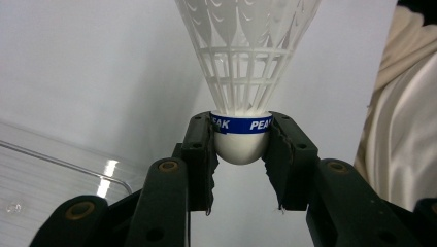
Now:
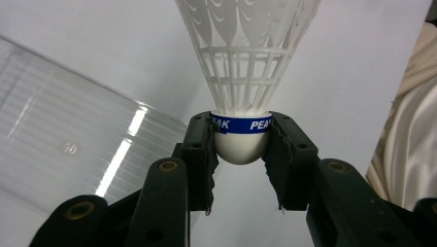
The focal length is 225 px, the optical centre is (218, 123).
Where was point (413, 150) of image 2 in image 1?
[395, 152]
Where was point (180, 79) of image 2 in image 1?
[130, 111]
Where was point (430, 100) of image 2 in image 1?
[408, 94]
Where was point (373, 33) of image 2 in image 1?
[340, 29]
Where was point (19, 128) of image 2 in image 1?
out of view
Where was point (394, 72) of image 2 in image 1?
[367, 71]
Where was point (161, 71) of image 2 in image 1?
[107, 104]
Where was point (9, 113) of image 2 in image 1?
out of view
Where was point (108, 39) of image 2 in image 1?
[41, 74]
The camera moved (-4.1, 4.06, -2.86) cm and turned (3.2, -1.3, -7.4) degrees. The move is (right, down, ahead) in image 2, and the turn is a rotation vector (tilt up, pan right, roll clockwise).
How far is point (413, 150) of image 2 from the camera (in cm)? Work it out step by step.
In image 1: (395, 152)
Lens distortion: small
Without the rotation = (395, 152) rotated by (-3.2, 1.3, 7.4) degrees = (399, 189)
Shift in y = 189 - 150 = 39 px
Pixels from centre = 189 - 123 = 66 px
Depth = (focal length · move down - pixels from centre · move ahead) / shift = (225 · 4.06 - 66 · (-2.86)) / 39 = (913.5 - (-188.76)) / 39 = 1102.26 / 39 = 28.3 cm
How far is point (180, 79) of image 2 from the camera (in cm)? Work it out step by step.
In image 1: (130, 111)
Lens distortion: small
Without the rotation = (130, 111) rotated by (-3.2, 1.3, 7.4) degrees = (137, 113)
Shift in x = 137 - 180 = -43 px
Pixels from centre = 137 - 218 = -81 px
Depth = (focal length · move right - pixels from centre · move ahead) / shift = (225 · (-4.1) - (-81) · (-2.86)) / (-43) = (-922.5 - 231.66) / (-43) = -1154.16 / (-43) = 26.8 cm
